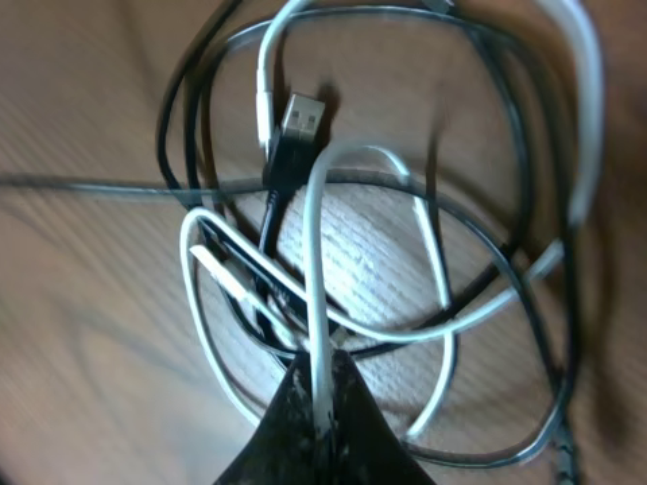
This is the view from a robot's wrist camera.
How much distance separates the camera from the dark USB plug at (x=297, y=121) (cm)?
15.6
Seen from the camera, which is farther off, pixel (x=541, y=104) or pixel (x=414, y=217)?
pixel (x=414, y=217)
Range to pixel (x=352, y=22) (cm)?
14.9
